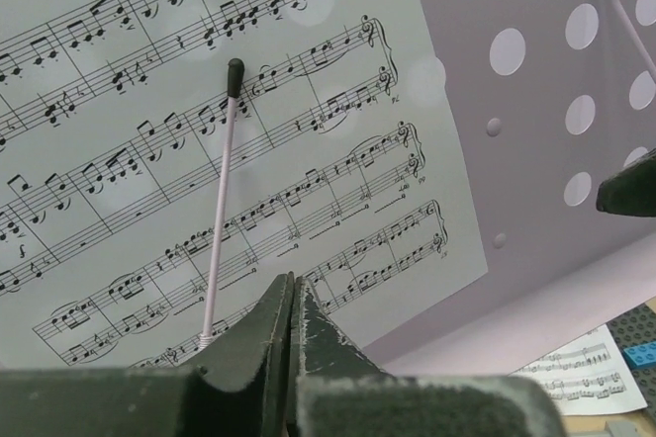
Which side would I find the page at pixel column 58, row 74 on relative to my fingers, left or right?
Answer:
left
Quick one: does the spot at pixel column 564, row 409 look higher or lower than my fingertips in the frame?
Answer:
lower
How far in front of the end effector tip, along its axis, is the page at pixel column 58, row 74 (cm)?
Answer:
4.3 cm
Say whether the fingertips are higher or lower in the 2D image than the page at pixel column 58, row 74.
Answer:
lower
